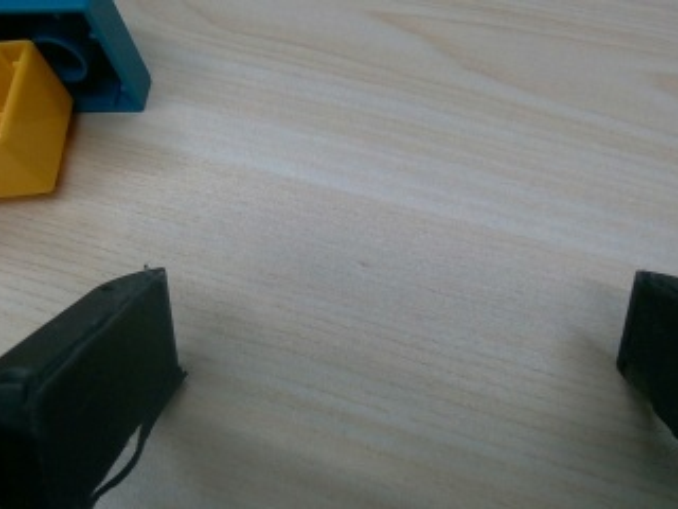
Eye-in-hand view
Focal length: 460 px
[request] Find out if the point at (251, 213) is farther than 20 cm from the camera
(yes/no)
[reply] No.
[request] Looking at this photo, is the point at (505, 488) farther from the camera than the point at (327, 259)? (yes/no)
[reply] No.
[request] What is the distance between the camera and the point at (198, 177)? No need to be exact.
[reply] 12 cm.
